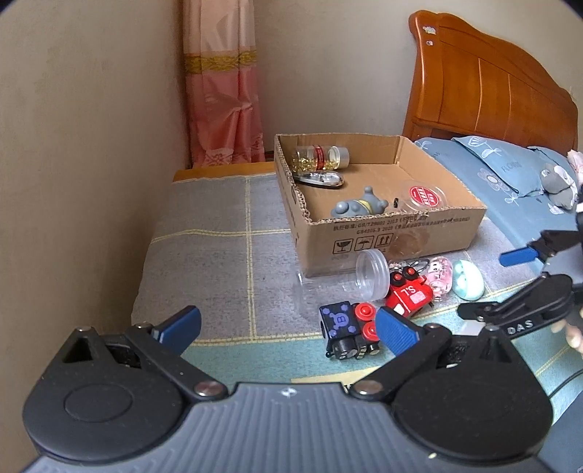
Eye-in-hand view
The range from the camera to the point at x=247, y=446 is 4.1 cm.
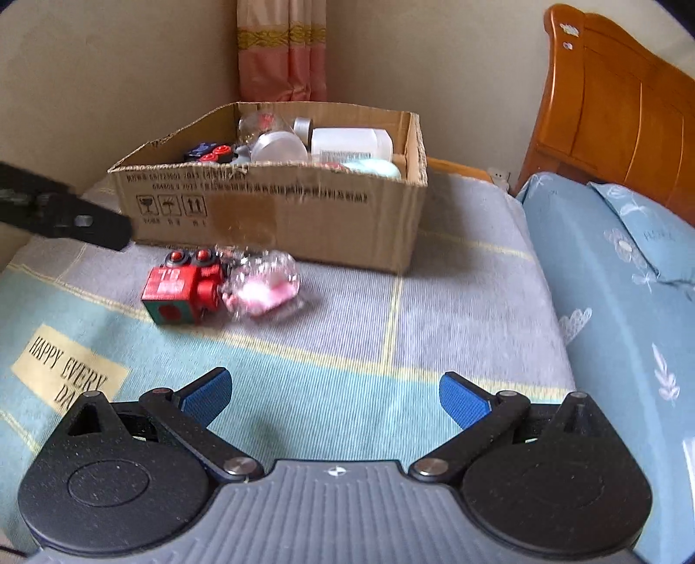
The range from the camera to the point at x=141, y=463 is 5.0 cm.
